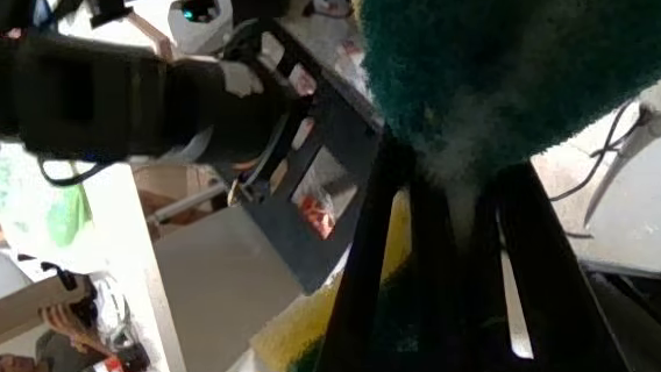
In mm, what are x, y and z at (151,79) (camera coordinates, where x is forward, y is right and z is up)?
(533, -126, 75)

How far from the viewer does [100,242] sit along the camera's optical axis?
5.408 feet

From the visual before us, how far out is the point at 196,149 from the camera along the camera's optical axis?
0.578 meters

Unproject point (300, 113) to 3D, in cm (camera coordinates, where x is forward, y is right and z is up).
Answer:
(60.9, -2.4, 5.9)

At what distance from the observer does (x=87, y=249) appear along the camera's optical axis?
1667 mm

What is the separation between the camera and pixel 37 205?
161.7cm

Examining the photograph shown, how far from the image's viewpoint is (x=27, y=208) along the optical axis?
64.88 inches

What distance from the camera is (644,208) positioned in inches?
44.10

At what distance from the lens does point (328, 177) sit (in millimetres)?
603

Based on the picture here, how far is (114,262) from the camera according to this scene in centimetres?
165.2

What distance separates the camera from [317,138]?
23.97 inches

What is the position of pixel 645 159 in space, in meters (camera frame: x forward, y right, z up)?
(1.094, 0.471, 0.039)
